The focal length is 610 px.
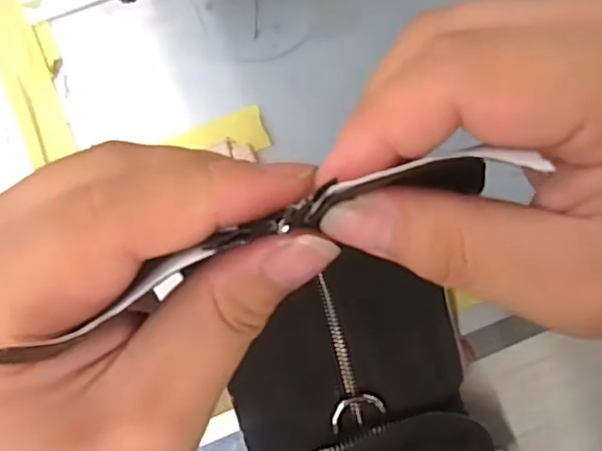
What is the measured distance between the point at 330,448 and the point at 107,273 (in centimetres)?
22.1

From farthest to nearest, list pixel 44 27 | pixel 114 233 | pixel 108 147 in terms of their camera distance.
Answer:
pixel 44 27 → pixel 108 147 → pixel 114 233

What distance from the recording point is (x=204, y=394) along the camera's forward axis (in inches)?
6.30

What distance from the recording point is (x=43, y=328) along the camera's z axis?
13.4 cm

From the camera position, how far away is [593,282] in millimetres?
136

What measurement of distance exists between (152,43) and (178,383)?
240mm

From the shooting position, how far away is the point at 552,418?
34.7cm

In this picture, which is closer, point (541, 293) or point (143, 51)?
point (541, 293)

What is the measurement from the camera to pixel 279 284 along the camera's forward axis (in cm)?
15.8

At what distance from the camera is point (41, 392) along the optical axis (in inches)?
5.79

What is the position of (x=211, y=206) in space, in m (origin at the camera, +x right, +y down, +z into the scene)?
(-0.019, -0.005, 0.137)

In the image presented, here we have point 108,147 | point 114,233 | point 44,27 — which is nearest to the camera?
point 114,233

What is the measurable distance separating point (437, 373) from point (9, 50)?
0.939 ft

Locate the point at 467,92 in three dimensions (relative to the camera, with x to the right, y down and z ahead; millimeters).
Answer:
(34, -27, 120)

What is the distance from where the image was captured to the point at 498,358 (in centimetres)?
34.7

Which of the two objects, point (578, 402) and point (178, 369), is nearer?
point (178, 369)

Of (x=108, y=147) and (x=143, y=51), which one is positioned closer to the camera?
(x=108, y=147)

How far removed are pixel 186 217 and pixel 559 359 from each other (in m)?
0.28

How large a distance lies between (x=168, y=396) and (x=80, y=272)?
0.136 ft

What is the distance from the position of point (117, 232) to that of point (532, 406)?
28.9 centimetres

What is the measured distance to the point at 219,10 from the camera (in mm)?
337

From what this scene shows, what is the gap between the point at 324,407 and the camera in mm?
329

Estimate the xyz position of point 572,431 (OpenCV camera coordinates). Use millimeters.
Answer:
(152, 114, 346)
